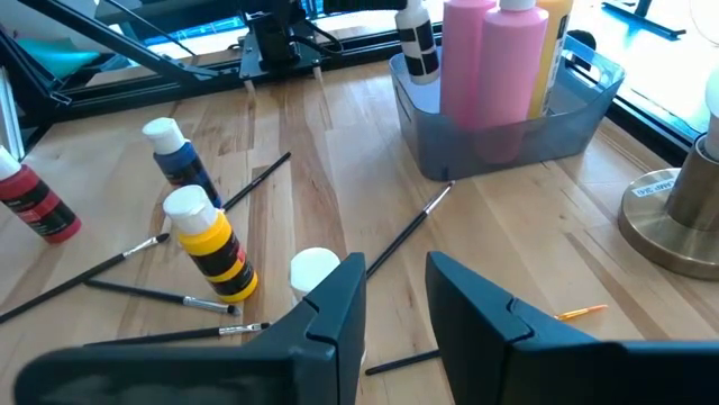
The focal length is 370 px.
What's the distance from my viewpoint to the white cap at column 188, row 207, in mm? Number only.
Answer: 227
